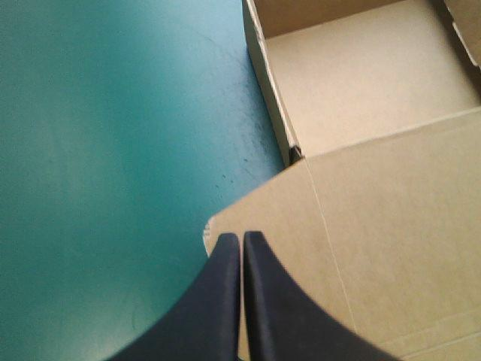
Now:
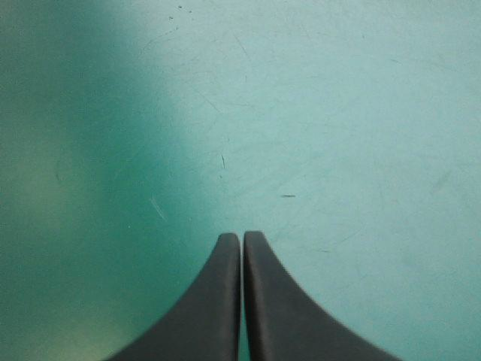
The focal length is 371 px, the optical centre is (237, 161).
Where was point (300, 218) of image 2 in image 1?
out of view
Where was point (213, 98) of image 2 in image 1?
hidden
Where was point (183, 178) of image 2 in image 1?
hidden
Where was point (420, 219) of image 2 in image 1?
out of view
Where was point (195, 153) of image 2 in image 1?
hidden
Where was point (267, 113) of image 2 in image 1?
hidden
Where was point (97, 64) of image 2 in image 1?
[162, 231]
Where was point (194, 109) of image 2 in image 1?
hidden
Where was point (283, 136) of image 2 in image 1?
hidden
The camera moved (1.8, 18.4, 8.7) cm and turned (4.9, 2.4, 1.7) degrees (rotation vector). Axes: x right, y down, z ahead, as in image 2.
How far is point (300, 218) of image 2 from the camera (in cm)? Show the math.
In image 1: out of view, so can't triangulate
Estimated depth ≈ 23.6 cm
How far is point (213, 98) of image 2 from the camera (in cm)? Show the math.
In image 1: hidden, so can't triangulate
Estimated depth ≈ 27.4 cm
